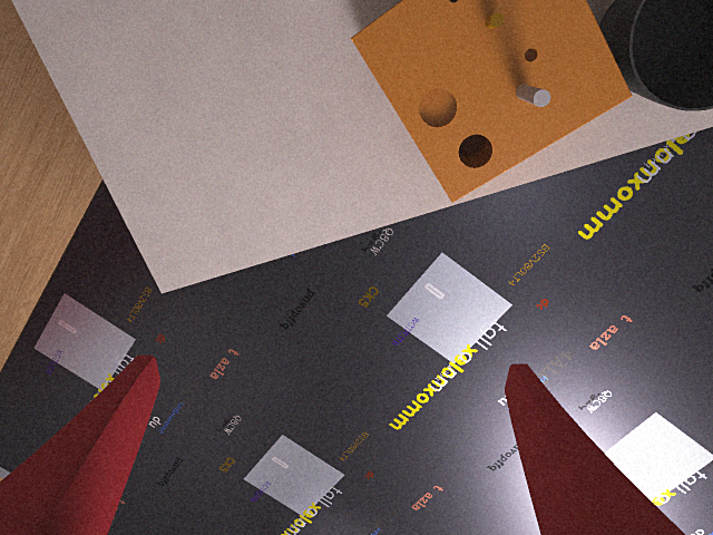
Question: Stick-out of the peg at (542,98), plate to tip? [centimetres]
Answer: 4.5 cm

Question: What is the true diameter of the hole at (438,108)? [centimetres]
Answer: 2.0 cm

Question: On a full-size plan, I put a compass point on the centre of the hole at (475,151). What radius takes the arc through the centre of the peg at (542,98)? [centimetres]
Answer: 3.8 cm

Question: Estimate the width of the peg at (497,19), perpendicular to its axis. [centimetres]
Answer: 0.6 cm

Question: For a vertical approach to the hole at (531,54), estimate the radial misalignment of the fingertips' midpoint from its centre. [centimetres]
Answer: 9.9 cm

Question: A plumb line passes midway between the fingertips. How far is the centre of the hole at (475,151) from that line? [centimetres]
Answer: 5.3 cm

